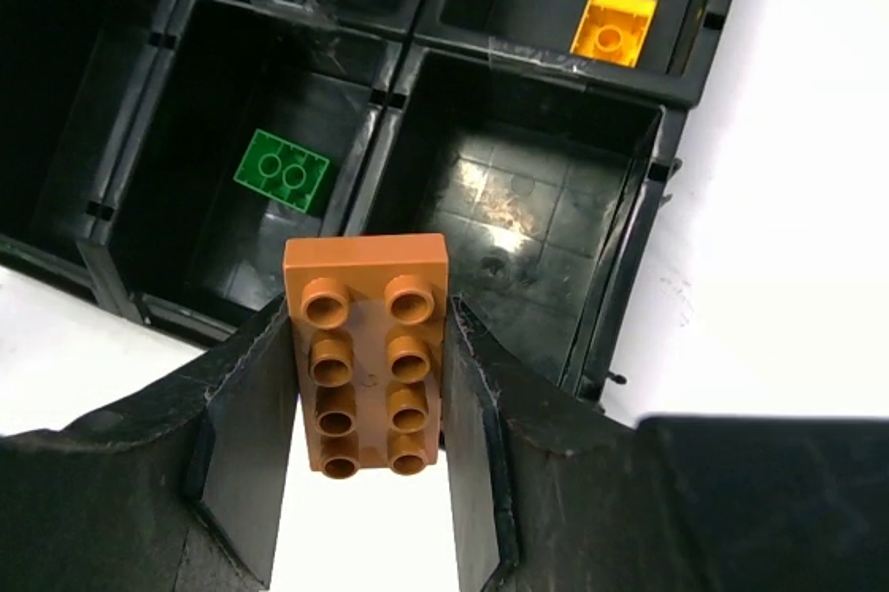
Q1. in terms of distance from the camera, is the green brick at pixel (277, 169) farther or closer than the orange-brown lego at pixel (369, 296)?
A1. Farther

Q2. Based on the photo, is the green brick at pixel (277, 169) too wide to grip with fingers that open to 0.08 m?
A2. Nope

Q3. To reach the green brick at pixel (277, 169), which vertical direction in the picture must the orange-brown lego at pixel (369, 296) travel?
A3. Up

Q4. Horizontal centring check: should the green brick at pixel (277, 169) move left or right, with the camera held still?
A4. Right

